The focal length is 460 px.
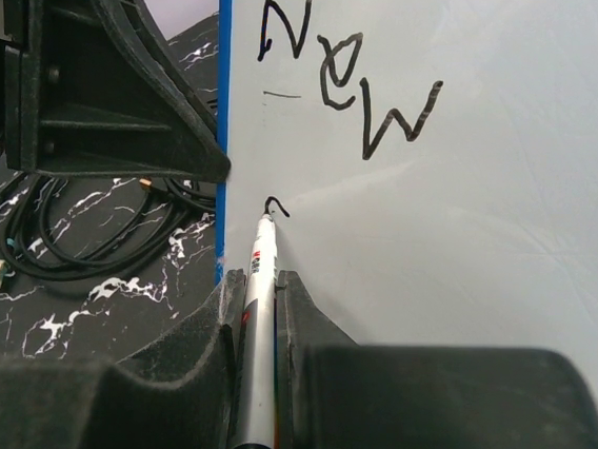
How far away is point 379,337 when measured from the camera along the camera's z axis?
0.628ft

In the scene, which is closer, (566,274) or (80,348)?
(566,274)

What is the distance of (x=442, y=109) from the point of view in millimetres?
133

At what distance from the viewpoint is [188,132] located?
18.5 centimetres

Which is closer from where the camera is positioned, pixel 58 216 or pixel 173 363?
pixel 173 363

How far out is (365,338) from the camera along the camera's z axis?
0.651ft

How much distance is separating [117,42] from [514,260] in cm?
14.3

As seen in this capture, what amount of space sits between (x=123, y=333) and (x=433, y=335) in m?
0.265

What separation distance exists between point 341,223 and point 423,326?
0.049m

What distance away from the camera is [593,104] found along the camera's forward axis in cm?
11.0

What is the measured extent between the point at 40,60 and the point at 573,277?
0.565ft

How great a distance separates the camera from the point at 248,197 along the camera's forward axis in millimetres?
204

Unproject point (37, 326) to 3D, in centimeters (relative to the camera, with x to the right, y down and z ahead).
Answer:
(-21.3, 8.3, 36.2)

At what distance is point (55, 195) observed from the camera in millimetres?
437

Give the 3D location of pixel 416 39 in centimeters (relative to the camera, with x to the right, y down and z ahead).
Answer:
(3.3, -5.1, 12.8)

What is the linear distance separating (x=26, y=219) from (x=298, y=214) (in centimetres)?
34.2

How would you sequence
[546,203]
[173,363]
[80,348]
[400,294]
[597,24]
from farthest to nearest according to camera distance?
[80,348] → [400,294] → [546,203] → [597,24] → [173,363]

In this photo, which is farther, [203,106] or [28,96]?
[203,106]

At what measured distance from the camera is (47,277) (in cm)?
36.3

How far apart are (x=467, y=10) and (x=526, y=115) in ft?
0.101

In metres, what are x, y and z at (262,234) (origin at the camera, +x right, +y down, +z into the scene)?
(-0.014, 0.004, 0.177)

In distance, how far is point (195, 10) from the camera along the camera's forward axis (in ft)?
1.929

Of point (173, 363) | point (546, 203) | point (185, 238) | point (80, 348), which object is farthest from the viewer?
point (185, 238)
